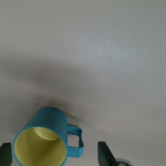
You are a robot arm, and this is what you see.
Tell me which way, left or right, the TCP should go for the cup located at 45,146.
left
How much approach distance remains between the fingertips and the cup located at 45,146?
118 mm
